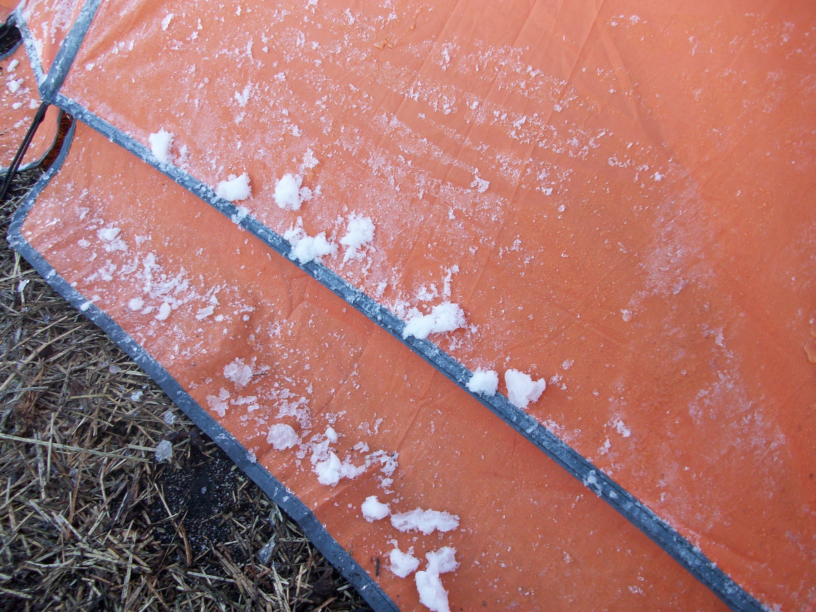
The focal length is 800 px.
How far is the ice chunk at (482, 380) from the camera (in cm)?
86.6
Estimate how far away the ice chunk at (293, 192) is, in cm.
99.0
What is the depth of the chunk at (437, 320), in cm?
88.2
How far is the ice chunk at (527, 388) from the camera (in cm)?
82.5
